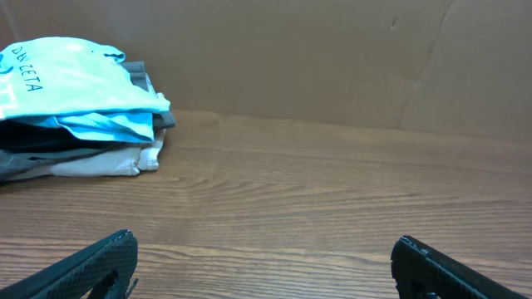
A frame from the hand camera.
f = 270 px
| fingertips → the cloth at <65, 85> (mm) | 351 |
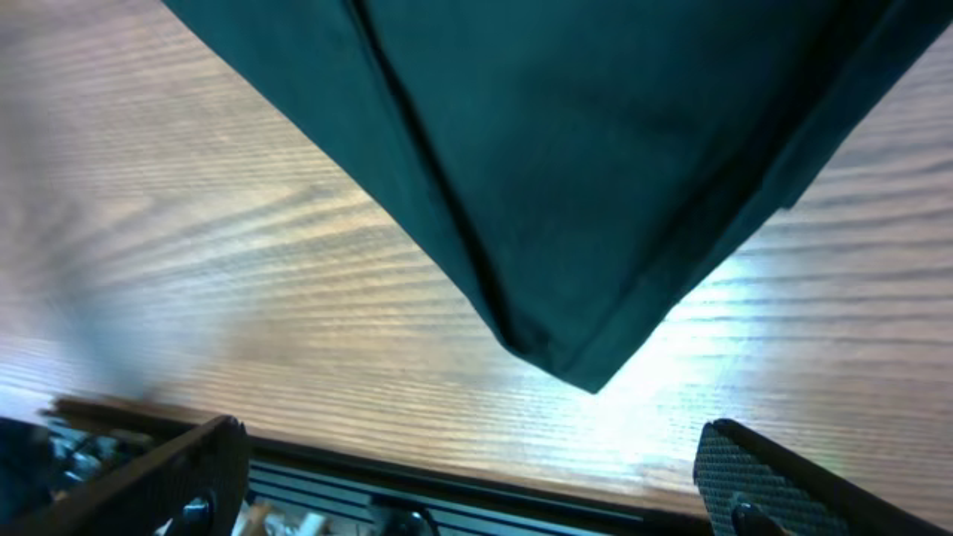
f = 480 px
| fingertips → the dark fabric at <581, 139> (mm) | 114 |
